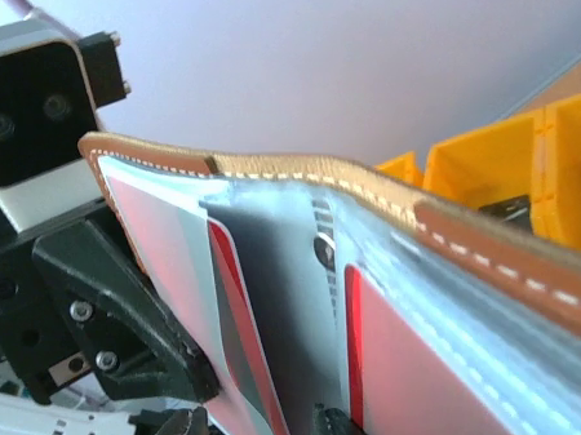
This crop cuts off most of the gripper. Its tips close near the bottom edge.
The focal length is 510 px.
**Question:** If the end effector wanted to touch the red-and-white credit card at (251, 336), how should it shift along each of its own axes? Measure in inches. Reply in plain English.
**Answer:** Roughly 0.1 inches to the left, 0.4 inches up and 0.6 inches forward.

